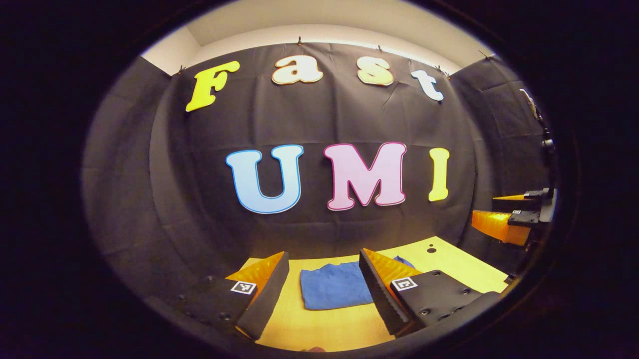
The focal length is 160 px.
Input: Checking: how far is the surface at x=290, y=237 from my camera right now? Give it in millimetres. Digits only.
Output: 517
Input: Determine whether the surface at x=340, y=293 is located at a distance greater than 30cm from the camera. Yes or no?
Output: Yes.
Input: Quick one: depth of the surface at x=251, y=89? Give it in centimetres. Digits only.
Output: 42.6
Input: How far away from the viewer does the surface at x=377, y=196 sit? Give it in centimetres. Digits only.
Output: 50.5
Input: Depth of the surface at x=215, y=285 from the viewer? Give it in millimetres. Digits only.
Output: 63
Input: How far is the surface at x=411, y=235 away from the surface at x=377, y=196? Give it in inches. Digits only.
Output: 9.7
